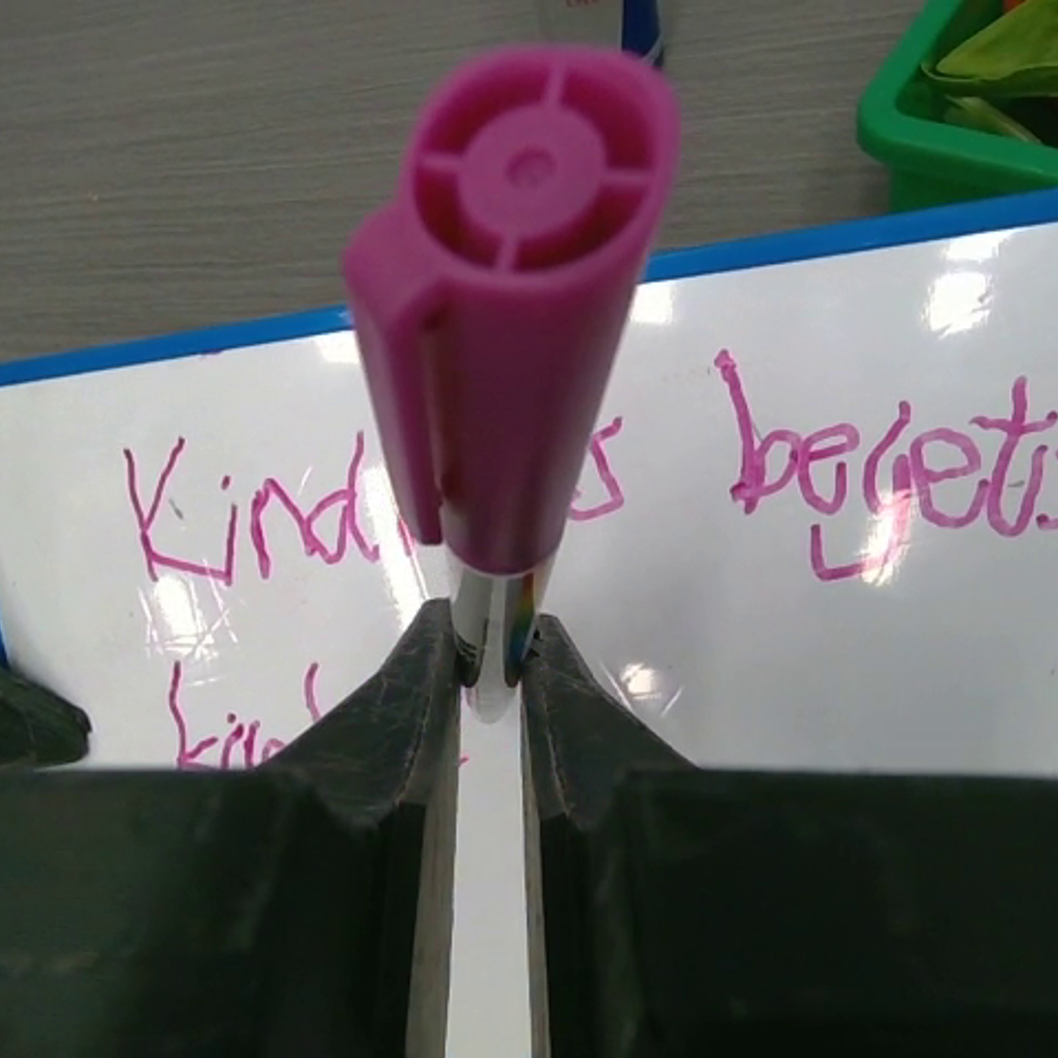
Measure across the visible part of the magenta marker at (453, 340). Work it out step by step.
Actual size: about 1.6 cm
Edge pixels: (351, 309), (604, 387)
Apparent size = sqrt((604 - 351)^2 + (387 - 309)^2) = 265 px
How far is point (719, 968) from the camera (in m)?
0.030
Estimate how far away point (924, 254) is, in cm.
16.4
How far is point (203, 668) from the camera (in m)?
0.225
